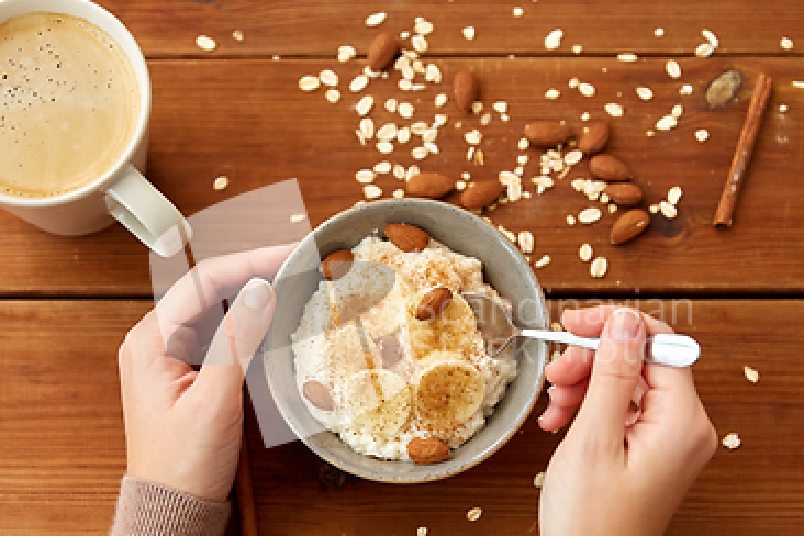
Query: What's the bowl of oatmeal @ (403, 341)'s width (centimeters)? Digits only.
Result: 13.7
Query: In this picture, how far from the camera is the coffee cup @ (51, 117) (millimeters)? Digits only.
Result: 503
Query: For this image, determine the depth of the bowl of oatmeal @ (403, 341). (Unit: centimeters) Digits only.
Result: 50.3
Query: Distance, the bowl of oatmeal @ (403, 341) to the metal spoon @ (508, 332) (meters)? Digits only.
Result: 0.052
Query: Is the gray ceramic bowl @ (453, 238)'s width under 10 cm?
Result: No.
